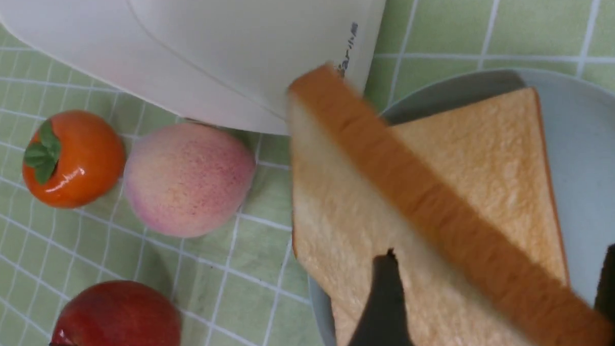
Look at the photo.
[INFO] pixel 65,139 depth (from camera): 38.2 centimetres.
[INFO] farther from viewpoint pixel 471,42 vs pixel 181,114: Pixel 181,114.
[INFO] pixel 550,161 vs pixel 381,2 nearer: Pixel 550,161.
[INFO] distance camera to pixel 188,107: 27.5 centimetres.
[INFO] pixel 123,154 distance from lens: 41.7 centimetres.
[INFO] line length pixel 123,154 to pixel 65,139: 4.9 centimetres.
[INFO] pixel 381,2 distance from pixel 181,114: 14.1 centimetres.
